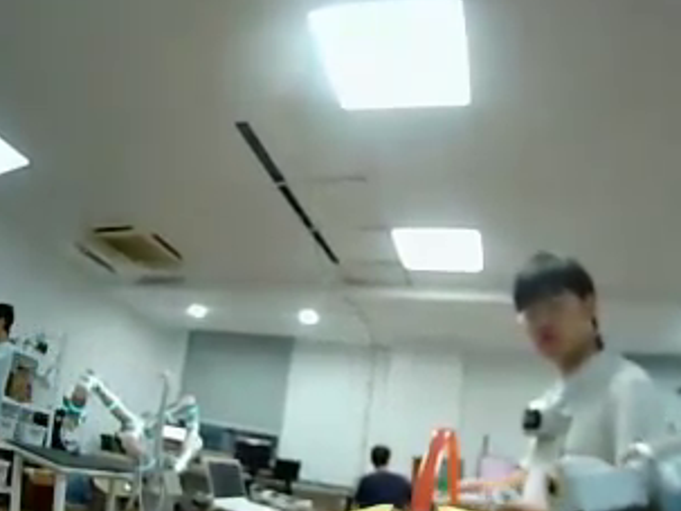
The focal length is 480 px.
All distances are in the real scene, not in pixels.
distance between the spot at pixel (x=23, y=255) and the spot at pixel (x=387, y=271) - 12.3 ft
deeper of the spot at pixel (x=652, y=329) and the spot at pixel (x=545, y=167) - The spot at pixel (x=652, y=329)
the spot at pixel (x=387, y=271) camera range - 12.8 ft
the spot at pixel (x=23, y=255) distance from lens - 13.8 ft
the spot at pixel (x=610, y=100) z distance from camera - 5.9 ft
